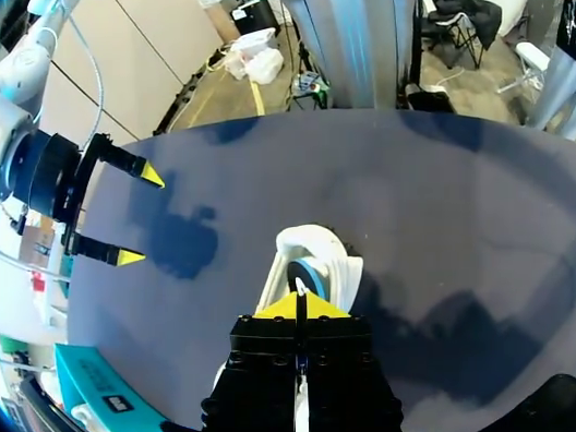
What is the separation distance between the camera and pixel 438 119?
0.989 ft

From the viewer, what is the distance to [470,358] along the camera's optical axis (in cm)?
17.8

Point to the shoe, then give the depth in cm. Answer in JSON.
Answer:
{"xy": [310, 254], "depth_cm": 19.6}

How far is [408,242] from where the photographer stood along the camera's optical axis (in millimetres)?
263

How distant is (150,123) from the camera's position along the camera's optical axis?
1873 mm

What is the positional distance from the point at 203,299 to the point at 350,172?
0.981 feet

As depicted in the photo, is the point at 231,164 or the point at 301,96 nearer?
the point at 231,164

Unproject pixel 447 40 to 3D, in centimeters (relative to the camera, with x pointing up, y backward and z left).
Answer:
(158.5, -124.6, -143.0)

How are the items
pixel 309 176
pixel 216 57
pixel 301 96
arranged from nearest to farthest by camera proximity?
pixel 309 176 → pixel 301 96 → pixel 216 57

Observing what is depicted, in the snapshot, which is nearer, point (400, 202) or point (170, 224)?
point (400, 202)

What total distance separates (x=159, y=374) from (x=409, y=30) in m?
1.014

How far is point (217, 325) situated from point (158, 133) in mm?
2287

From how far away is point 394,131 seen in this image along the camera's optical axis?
12.70 inches

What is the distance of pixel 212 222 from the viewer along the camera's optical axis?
14.89 inches

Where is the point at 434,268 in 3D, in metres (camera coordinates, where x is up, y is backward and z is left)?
(-0.068, -0.239, -0.180)

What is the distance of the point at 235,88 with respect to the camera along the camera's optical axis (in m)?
1.835

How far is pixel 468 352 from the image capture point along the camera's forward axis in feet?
0.597

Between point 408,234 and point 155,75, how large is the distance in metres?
2.489
